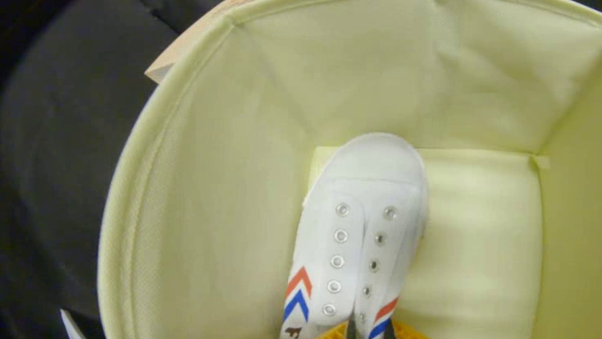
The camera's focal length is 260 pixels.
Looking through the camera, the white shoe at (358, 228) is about 14cm away.
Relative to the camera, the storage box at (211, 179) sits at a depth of 12cm.
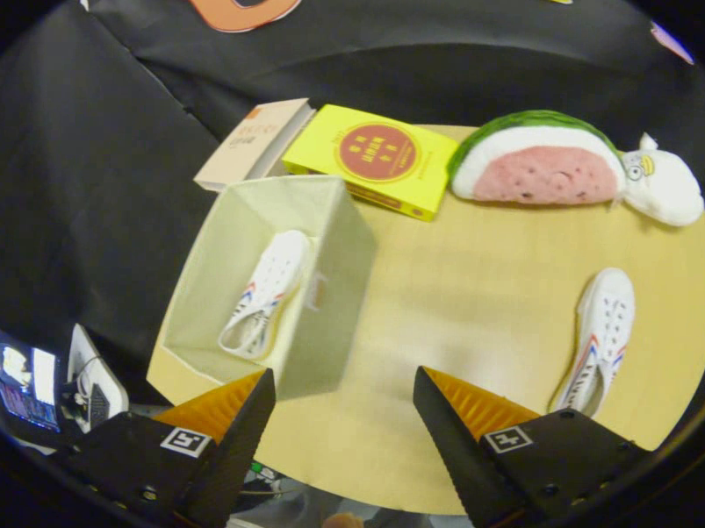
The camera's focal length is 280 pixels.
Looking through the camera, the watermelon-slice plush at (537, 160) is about 30cm away.
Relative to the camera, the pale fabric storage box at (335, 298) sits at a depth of 32cm.
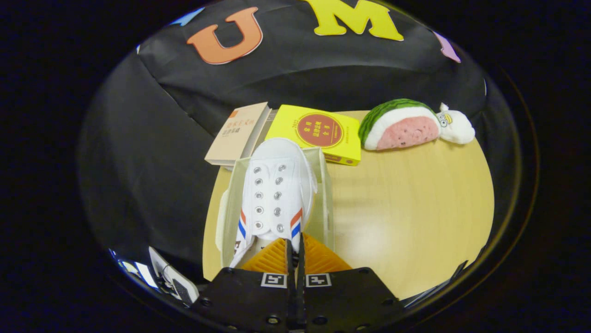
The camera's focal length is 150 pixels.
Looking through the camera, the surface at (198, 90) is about 43cm away.
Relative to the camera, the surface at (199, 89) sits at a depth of 42cm.
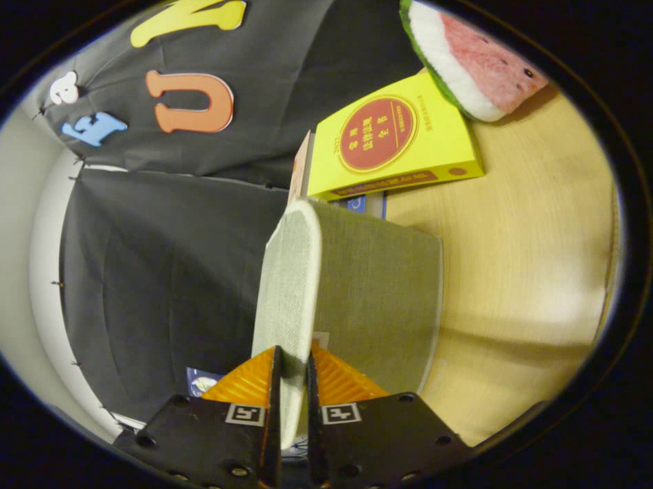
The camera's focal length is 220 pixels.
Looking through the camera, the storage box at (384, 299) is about 17cm away.
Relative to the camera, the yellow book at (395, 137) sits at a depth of 24cm.
